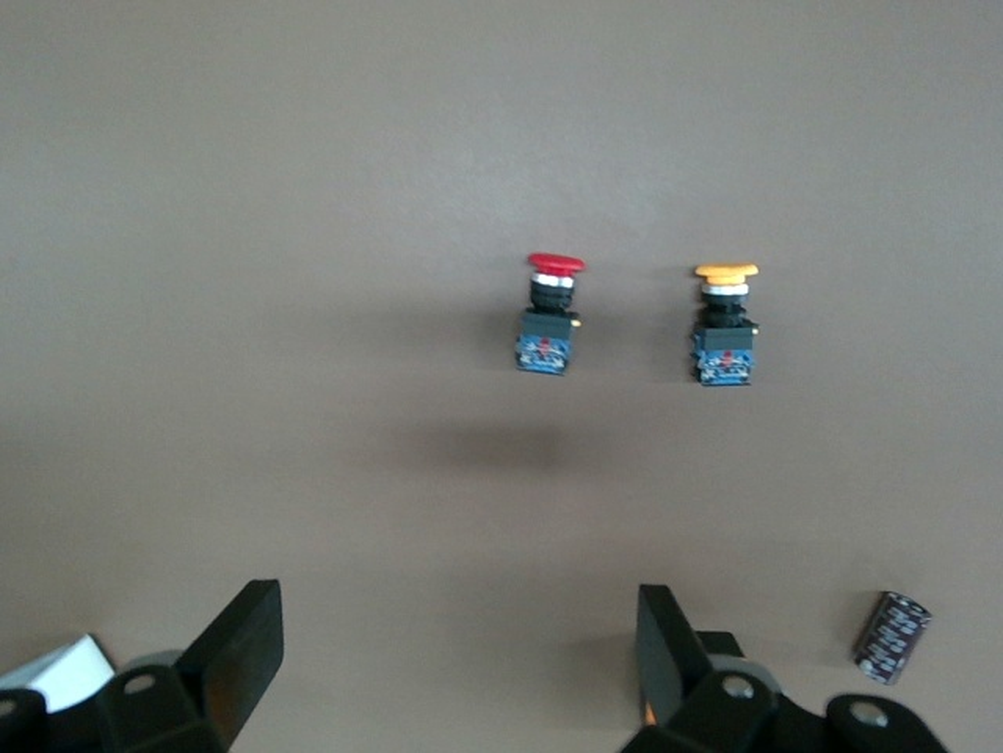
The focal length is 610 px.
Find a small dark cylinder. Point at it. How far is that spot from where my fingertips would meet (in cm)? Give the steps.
Where the fingertips would meet: at (465, 599), depth ≈ 16.4 cm
Small dark cylinder: at (894, 636), depth ≈ 44.7 cm
Forward = object depth − fingertip depth = 44.7 − 16.4 = 28.3 cm
Right of the fingertips ≈ 30.0 cm
Down from the fingertips ≈ 13.2 cm
Total distance = √(forward² + right² + down²) = √(28.3² + 30.0² + 13.2²) = 43.3 cm
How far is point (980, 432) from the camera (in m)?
0.436
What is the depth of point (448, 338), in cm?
43.8
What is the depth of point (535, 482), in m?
0.459
